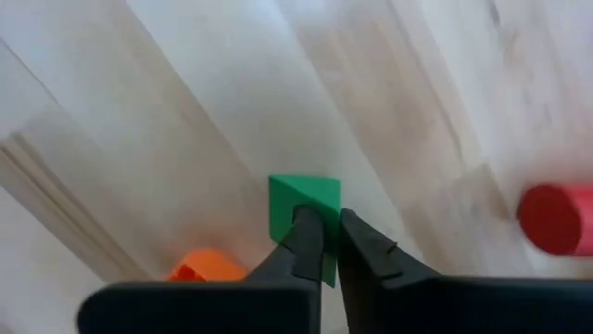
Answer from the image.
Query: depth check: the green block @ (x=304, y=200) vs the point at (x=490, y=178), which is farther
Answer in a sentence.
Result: I think the point at (x=490, y=178).
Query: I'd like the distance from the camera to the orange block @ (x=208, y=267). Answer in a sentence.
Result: It's 120 mm away.
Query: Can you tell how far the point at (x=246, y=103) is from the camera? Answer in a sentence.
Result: Its depth is about 113 mm.
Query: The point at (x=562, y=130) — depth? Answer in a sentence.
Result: It's roughly 123 mm from the lens.
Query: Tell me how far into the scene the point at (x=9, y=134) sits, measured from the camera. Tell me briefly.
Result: 113 mm from the camera.
